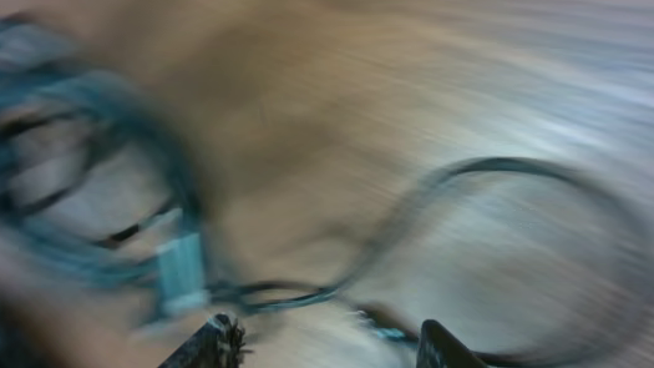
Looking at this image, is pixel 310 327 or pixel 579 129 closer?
pixel 579 129

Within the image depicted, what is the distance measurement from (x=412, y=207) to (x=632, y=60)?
12.1cm

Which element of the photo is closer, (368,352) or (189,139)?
(368,352)

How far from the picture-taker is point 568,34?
189 mm

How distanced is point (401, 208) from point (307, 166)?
0.220 feet

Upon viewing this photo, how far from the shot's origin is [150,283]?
32.8 centimetres

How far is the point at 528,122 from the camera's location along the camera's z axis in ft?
0.644

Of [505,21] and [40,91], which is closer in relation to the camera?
[505,21]

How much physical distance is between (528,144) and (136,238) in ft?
0.983

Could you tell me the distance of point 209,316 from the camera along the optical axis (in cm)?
29.6

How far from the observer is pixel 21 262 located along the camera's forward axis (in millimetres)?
424

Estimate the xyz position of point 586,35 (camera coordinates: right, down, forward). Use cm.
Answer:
(12.0, -6.9, 18.5)

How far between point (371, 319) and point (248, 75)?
0.180 m

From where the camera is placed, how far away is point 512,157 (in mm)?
200

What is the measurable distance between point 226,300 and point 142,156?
13.8 centimetres

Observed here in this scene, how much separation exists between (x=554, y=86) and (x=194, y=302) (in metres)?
0.273

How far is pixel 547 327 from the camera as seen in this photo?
0.191 meters

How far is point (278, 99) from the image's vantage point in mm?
268

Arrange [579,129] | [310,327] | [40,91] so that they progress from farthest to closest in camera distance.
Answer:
[40,91], [310,327], [579,129]

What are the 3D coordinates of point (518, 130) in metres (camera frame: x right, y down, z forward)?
(0.095, -0.027, 0.199)

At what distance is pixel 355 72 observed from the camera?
241 millimetres

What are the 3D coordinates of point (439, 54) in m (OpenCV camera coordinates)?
(0.061, -0.070, 0.218)

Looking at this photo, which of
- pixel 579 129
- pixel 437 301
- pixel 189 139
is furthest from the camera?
pixel 189 139
